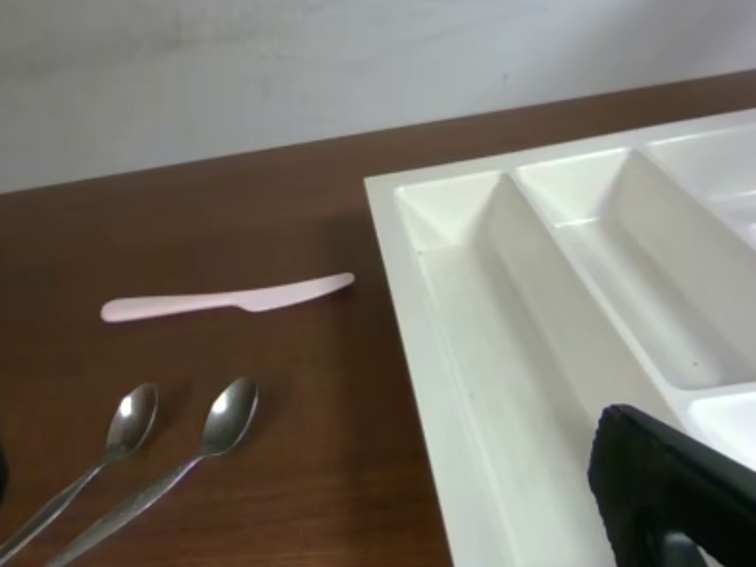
> Moving your eyes downward from the top of the picture, which do you hit first: the pale plastic knife at x=127, y=308 or the spoon at x=233, y=406?
the pale plastic knife
> Swiping the pale plastic knife at x=127, y=308 away from the gripper: left or right, from the camera's view?
left
> Would turning the camera right reduce the error in centring the pale plastic knife at x=127, y=308?
no
> Between the spoon at x=233, y=406 and the image centre, which has the smaller pixel x-coordinate, the centre or the object?
the object
